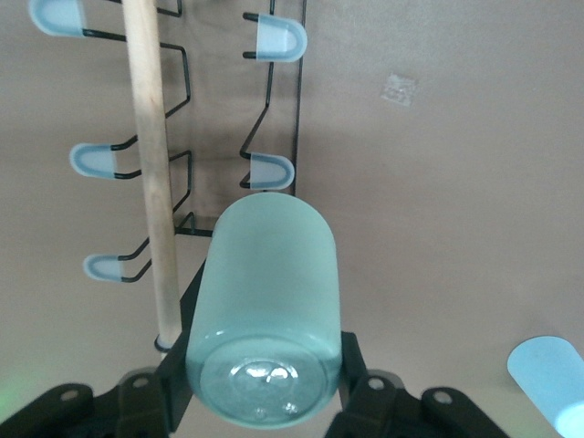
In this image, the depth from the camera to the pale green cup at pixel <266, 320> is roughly 117 mm.
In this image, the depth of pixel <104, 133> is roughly 346 mm.
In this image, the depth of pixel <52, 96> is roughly 335 mm.
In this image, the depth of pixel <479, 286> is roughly 385 mm.
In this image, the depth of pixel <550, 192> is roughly 339 mm.
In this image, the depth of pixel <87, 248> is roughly 397 mm.
